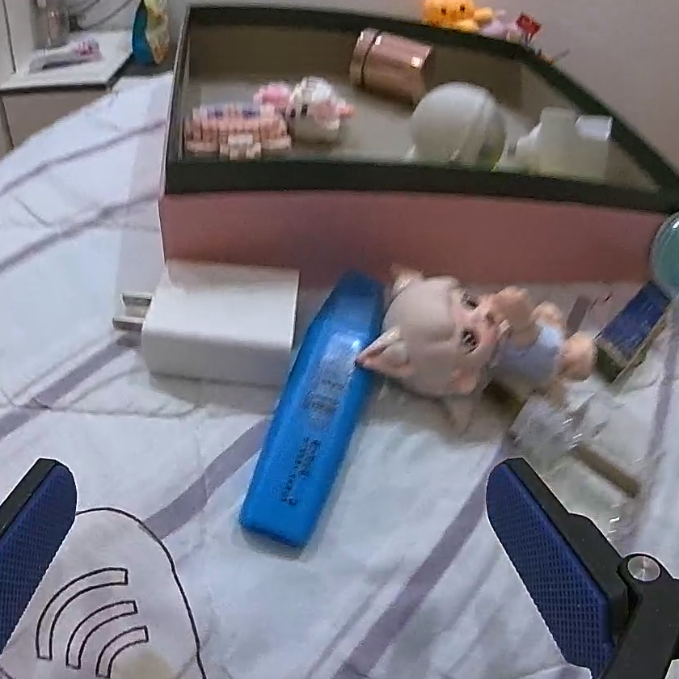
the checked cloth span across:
not in this picture
pixel of the copper can:
x=390, y=61
the white charger span across:
1.6 inches
